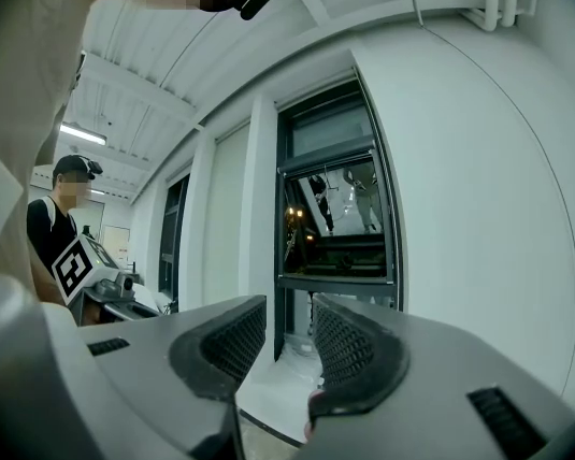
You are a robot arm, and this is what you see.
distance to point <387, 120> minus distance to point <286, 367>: -37 cm
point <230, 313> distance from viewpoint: 8 cm
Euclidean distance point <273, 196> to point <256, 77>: 117 cm
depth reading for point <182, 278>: 143 cm
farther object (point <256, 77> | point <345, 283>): point <256, 77>
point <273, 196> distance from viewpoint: 115 cm
